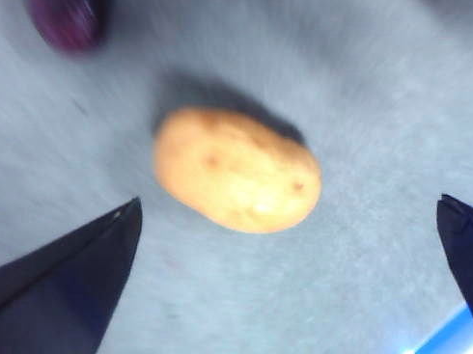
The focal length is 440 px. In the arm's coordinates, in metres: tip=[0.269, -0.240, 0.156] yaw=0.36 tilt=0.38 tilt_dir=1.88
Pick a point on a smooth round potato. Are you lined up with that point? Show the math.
Smooth round potato: at (236, 171)
Spot straight below the gripper: (288, 179)
Offset right in the image ~ -0.026 m
Offset up in the image ~ 0.004 m
Image right, in the arm's axes = (cos(yaw), sin(yaw)) = (cos(0.36), sin(0.36)) = (0.936, 0.352)
Image up, in the arm's axes = (-sin(yaw), cos(yaw)) = (-0.352, 0.936)
Move = offset right * image right + offset up * image up = -0.026 * (0.936, 0.352) + 0.004 * (-0.352, 0.936) = (-0.026, -0.005) m
New position = tip + move = (0.269, -0.240) + (-0.026, -0.005) = (0.243, -0.245) m
Length of the move = sqrt((-0.026)**2 + (-0.005)**2) = 0.026 m
Lined up (within 0.02 m)? 0.026 >= 0.02, so no
